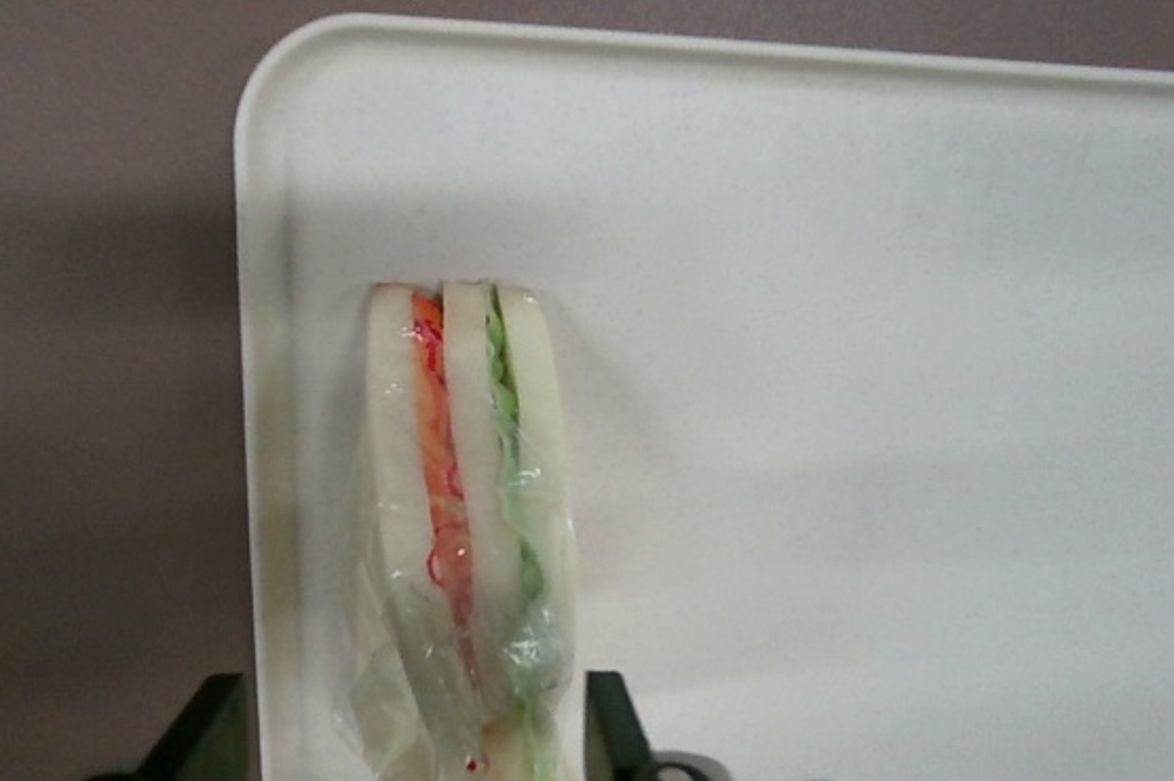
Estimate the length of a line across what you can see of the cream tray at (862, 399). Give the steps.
Physical size ≈ 22.9 cm
Edge pixels: (709, 753), (729, 42)
Size in pixels = sqrt((729 - 709)^2 + (753 - 42)^2) = 711 px
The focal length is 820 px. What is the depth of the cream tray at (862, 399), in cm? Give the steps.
Depth = focal length * physical size / size in pixels = 820 * 22.9 / 711 = 26.4 cm
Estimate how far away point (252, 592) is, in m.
0.266
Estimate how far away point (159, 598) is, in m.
0.265
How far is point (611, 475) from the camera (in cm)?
25.5
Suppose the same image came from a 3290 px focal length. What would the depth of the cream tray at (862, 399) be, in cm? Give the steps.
Depth = focal length * physical size / size in pixels = 3290 * 22.9 / 711 = 106.0 cm
